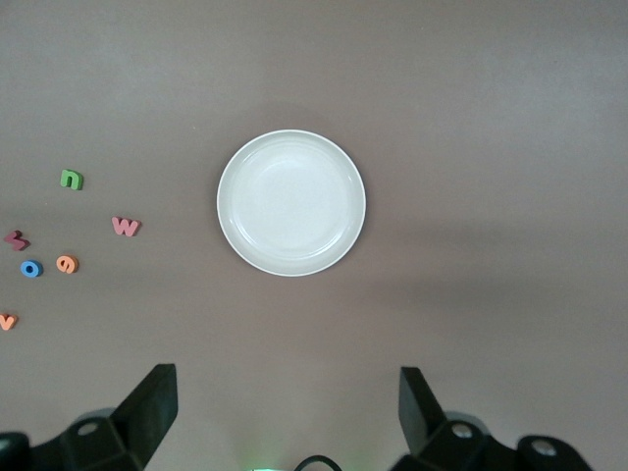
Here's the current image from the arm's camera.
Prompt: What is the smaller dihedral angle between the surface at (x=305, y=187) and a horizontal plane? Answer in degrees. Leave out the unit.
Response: 1

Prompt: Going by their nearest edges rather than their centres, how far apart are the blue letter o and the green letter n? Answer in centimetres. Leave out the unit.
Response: 12

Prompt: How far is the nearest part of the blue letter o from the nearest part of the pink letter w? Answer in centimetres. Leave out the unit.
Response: 13

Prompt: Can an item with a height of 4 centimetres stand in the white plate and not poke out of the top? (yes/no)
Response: no

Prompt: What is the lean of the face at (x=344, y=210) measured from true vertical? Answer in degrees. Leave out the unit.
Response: 68

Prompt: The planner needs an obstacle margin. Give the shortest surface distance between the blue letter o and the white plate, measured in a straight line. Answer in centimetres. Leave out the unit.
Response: 28

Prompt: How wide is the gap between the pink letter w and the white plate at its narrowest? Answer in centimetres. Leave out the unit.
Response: 12

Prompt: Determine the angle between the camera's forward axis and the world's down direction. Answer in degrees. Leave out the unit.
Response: 14

